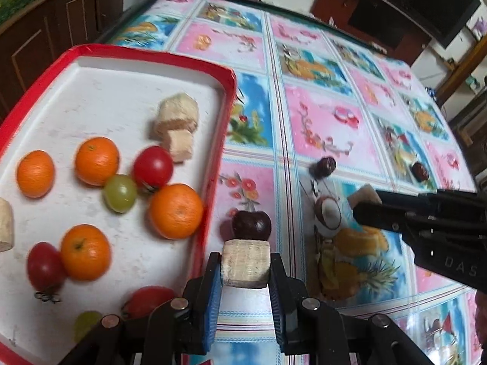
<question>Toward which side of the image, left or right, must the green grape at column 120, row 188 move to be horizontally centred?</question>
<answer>right</answer>
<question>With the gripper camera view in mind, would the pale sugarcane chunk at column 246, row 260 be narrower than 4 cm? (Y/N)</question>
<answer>Y</answer>
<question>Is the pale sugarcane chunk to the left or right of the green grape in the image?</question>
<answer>right</answer>
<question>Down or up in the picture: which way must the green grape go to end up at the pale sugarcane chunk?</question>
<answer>down</answer>
